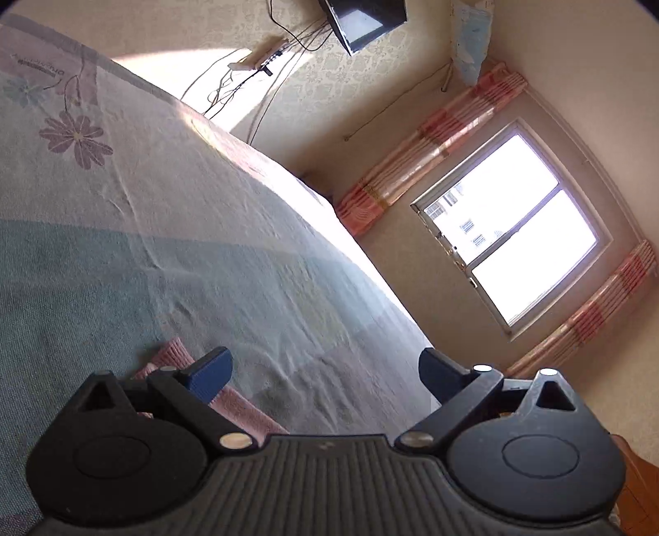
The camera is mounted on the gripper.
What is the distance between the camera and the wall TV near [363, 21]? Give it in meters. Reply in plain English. The distance between the lens and the wall TV near [363, 21] is 1.13 meters.
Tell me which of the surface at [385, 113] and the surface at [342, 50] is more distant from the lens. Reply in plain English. Seen from the camera, of the surface at [385, 113] and the surface at [342, 50] the further one is the surface at [385, 113].
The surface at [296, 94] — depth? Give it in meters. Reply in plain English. The depth of the surface at [296, 94] is 1.50 meters.
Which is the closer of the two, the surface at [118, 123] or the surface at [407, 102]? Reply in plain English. Comparing the surface at [118, 123] and the surface at [407, 102], the smaller distance from the camera belongs to the surface at [118, 123].
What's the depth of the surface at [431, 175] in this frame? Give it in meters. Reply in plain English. The picture puts the surface at [431, 175] at a depth of 2.32 meters.
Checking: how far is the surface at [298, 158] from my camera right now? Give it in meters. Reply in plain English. The surface at [298, 158] lies at roughly 2.12 meters from the camera.
